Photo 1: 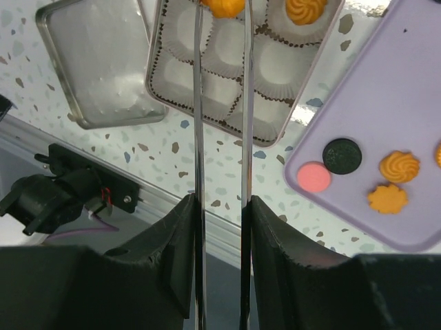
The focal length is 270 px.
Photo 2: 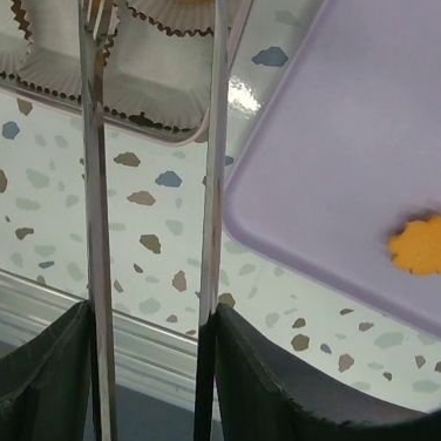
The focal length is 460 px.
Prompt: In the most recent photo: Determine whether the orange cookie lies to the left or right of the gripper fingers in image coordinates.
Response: right

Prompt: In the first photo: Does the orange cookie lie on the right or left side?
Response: right

